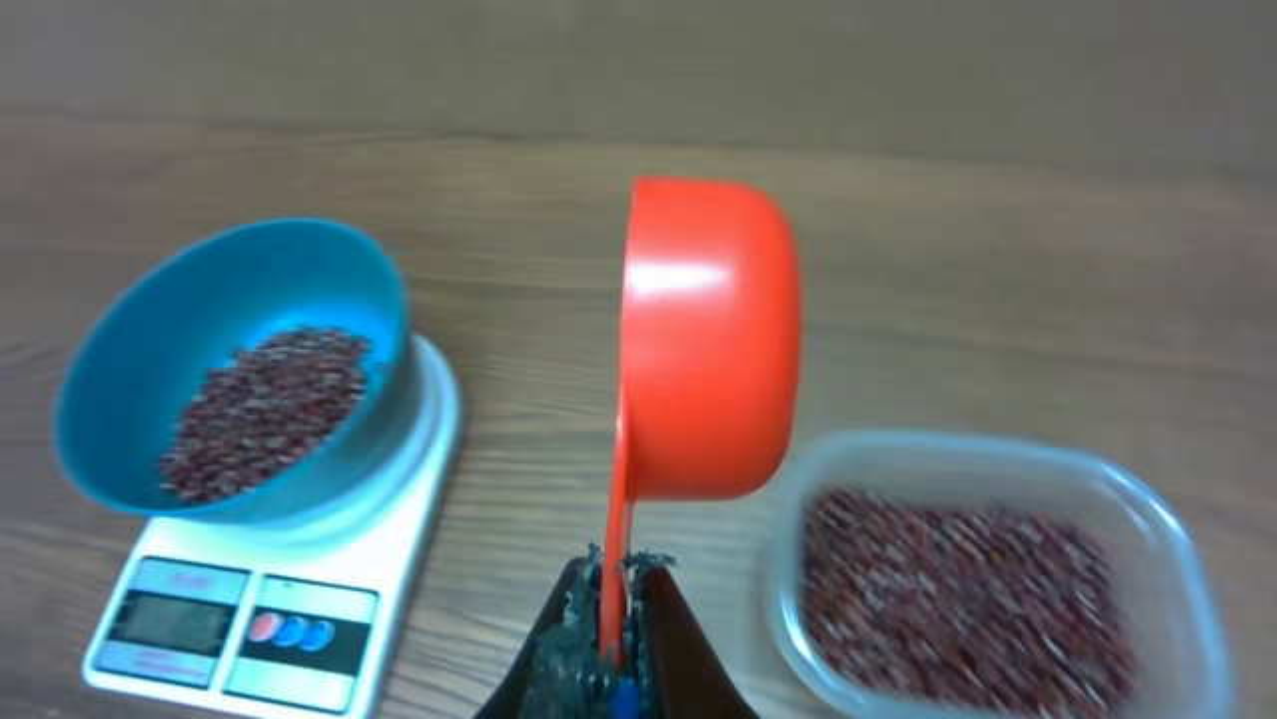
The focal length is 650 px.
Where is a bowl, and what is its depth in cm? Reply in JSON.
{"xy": [276, 276], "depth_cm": 37.7}
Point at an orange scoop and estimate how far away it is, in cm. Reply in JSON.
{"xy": [711, 306], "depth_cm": 9.8}
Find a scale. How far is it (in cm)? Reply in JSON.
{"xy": [250, 618], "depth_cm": 32.4}
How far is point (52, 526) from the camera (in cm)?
38.5
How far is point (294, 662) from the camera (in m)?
0.312
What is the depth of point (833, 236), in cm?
44.9
